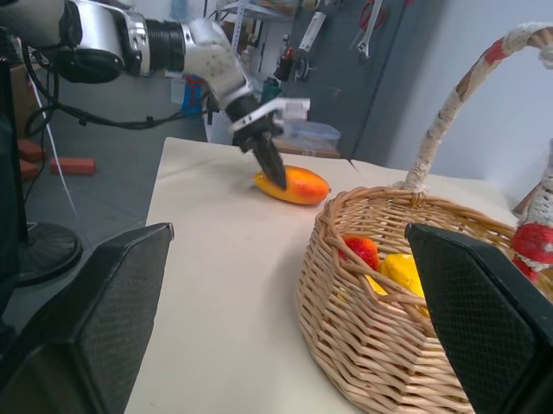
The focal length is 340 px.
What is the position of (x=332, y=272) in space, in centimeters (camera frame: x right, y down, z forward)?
(4.2, 4.6, 23.5)

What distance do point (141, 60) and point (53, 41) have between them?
8.3 centimetres

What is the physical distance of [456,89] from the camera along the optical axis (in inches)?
10.86

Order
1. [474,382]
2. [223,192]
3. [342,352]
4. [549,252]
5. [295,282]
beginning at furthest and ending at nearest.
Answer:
[223,192]
[295,282]
[342,352]
[549,252]
[474,382]

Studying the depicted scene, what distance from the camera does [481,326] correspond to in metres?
0.067

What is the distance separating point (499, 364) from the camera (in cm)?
6.2

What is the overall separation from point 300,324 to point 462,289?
0.226 m

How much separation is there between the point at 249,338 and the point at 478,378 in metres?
0.223

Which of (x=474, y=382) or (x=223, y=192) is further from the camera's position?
(x=223, y=192)

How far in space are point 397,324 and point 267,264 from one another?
18.0cm

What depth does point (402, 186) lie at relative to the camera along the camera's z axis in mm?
349

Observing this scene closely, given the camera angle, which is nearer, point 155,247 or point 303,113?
point 155,247

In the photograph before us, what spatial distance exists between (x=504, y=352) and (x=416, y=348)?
0.152 m

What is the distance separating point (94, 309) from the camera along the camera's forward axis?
0.058 m

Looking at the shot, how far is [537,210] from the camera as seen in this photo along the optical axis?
6.62 inches

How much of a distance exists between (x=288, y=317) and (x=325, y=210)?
0.103m

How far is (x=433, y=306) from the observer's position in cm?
8.7

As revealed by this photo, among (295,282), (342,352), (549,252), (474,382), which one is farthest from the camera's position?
(295,282)

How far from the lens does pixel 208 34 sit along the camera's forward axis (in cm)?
39.1

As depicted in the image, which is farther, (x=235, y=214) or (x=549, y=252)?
(x=235, y=214)

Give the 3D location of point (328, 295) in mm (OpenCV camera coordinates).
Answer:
(40, 62, 237)

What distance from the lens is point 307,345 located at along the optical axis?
27.5cm

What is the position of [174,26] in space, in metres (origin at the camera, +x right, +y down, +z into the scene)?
(-0.110, -0.206, 0.383)
